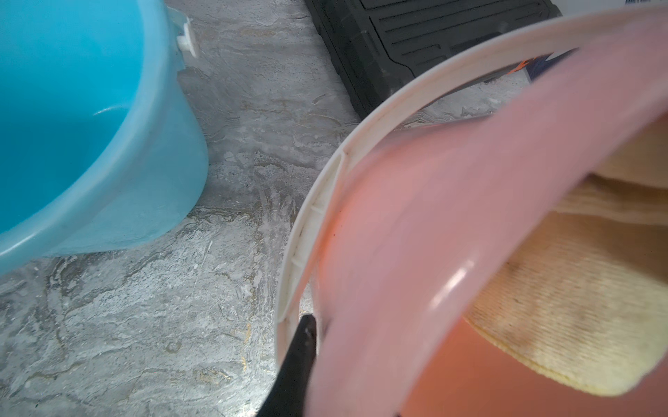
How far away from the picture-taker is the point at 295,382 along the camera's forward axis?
0.219ft

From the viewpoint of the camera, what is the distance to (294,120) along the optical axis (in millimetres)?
322

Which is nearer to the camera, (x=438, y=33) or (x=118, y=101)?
(x=118, y=101)

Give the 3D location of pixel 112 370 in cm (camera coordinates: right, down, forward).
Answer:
(-21.8, 16.1, 23.4)

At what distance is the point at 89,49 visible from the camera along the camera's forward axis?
0.207 m

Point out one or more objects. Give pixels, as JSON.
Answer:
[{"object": "cloth", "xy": [564, 295]}]

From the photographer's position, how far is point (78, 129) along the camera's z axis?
0.250 meters

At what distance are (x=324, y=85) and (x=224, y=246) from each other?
0.245 m

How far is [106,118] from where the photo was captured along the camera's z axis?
262mm

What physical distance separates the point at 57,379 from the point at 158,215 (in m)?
0.187

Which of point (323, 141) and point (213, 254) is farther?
point (323, 141)

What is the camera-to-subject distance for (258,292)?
0.271 metres

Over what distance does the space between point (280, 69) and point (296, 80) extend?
2.6cm

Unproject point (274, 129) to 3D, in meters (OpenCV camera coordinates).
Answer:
(-0.074, -0.088, 0.314)

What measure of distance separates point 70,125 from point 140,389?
0.264 metres

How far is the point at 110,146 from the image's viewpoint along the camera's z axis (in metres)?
0.110

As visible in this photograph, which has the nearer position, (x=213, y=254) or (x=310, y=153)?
(x=213, y=254)

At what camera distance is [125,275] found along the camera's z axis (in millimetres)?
253
